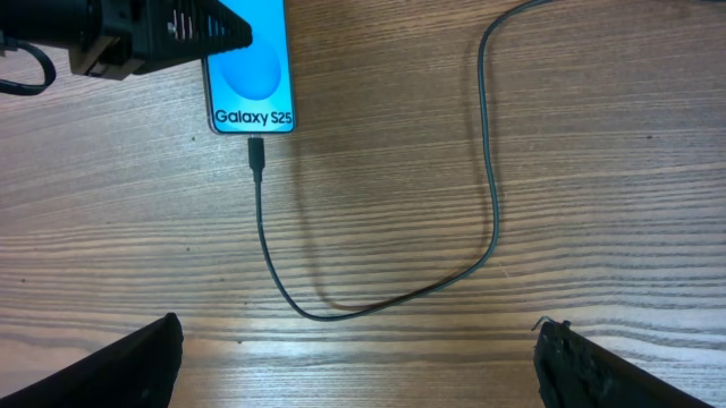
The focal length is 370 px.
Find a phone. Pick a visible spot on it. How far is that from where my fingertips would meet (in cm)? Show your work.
Where the fingertips would meet: pixel (358, 338), depth ≈ 9.5 cm
Phone: pixel (247, 75), depth ≈ 28.5 cm
Forward = object depth − fingertip depth = 28.5 − 9.5 = 19.0 cm
Right of the fingertips ≈ -8.6 cm
Down from the fingertips ≈ -13.4 cm
Distance = √(forward² + right² + down²) = √(19.0² + (-8.6)² + (-13.4)²) = 24.8 cm
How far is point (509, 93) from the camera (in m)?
0.274
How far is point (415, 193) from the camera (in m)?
0.296
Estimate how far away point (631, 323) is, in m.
0.279
